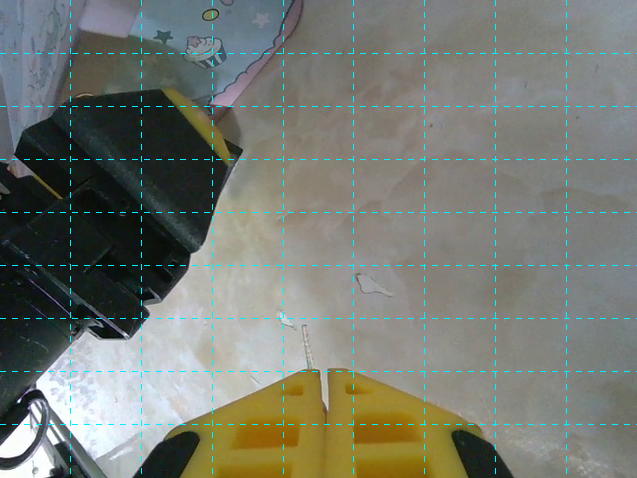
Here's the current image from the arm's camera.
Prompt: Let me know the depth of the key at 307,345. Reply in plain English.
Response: About 0.167 m from the camera.

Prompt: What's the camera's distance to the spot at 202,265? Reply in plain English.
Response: Roughly 0.229 m from the viewpoint.

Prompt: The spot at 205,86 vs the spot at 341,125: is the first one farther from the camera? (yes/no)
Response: Yes

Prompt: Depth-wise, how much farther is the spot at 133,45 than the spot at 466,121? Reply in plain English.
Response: 0.021 m, approximately.

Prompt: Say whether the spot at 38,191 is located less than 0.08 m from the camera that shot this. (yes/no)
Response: No

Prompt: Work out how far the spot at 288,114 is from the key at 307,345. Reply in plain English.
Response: approx 0.100 m

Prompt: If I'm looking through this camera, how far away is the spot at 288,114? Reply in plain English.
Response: Close to 0.170 m.

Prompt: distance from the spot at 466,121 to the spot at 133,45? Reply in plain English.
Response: Estimated: 0.116 m.

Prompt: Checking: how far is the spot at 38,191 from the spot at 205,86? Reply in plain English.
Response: ~0.086 m

